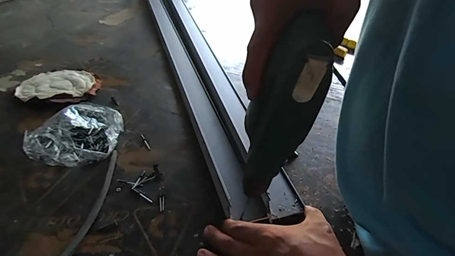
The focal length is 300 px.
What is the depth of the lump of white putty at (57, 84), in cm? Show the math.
Edge pixels: (16, 87), (101, 87)
Physical size ≈ 17.5 cm
Size in the image = 101 - 16 = 85 px
Distance = focal length * physical size / size in the image = 300 * 17.5 / 85 = 61.8 cm
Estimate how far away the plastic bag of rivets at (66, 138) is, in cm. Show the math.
Edge pixels: (22, 148), (123, 123)
Physical size ≈ 16.2 cm
Size in the image = sqrt((123 - 22)^2 + (148 - 123)^2) = 104 px
Distance = focal length * physical size / size in the image = 300 * 16.2 / 104 = 46.7 cm
